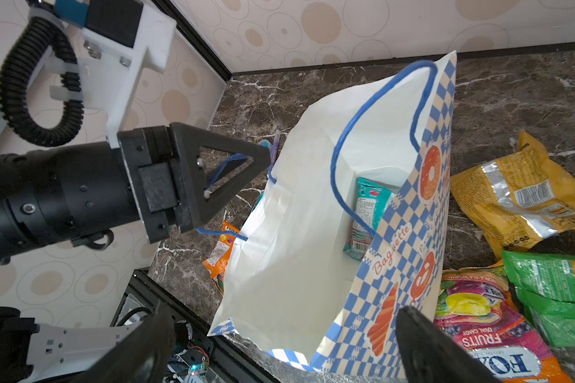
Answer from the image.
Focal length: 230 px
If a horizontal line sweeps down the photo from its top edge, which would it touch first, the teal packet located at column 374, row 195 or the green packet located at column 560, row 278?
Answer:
the teal packet
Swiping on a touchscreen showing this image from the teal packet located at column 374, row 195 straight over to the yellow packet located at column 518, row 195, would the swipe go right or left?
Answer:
right
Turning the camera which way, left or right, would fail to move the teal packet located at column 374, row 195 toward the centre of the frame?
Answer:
left
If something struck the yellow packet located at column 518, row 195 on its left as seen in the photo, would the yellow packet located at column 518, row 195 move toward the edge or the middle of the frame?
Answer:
the edge
